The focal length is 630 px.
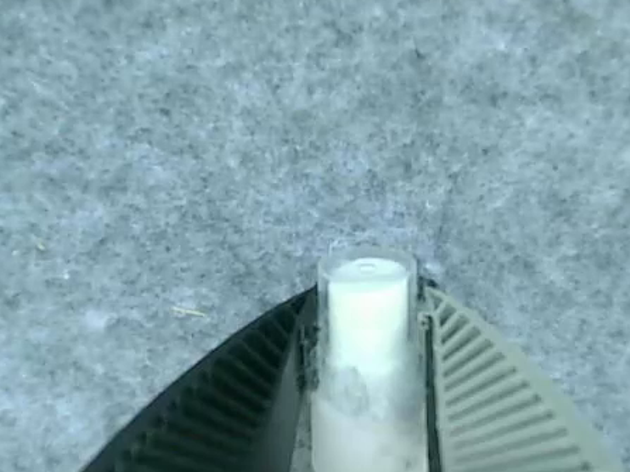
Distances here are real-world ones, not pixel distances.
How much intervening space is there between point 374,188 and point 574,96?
2.18 inches

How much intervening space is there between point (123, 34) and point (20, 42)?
0.025m

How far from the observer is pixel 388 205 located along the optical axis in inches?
6.43

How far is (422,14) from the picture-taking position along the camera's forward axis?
15.1 cm

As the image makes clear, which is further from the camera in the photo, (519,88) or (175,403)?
(519,88)

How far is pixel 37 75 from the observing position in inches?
6.24

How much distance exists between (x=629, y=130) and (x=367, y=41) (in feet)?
0.230

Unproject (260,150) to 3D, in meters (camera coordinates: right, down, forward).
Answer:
(-0.014, -0.022, 0.163)

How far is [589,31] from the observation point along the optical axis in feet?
0.495

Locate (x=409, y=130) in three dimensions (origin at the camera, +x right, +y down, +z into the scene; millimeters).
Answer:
(24, -27, 161)

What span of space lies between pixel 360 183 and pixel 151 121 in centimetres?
5.5

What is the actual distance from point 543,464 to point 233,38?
116mm

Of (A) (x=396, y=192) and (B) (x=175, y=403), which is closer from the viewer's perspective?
(B) (x=175, y=403)

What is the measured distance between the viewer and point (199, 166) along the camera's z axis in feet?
0.540

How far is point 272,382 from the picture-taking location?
0.109 m

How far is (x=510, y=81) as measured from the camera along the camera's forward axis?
0.156 m

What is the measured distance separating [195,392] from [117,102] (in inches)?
3.42

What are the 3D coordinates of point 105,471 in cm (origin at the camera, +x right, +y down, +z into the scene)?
(-2.8, 3.1, 8.8)

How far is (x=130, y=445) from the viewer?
9.2 centimetres

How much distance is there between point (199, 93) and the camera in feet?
0.522

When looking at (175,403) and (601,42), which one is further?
(601,42)
